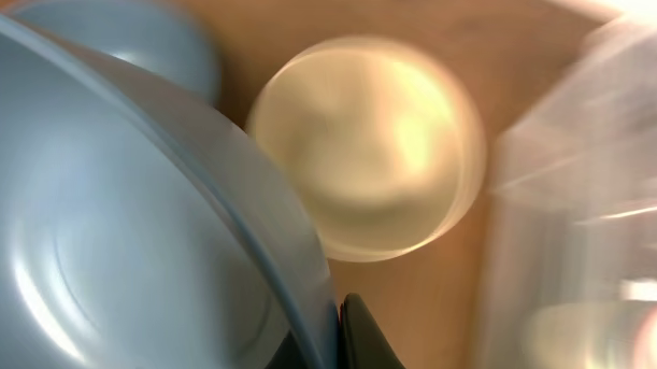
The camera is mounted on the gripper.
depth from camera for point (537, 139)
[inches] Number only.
14
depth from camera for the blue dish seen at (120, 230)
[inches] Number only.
5
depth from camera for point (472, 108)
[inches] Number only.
14
